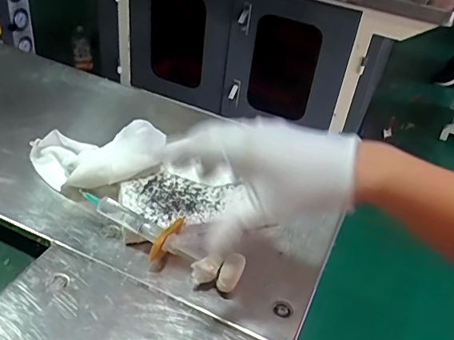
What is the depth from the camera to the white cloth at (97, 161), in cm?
50.6
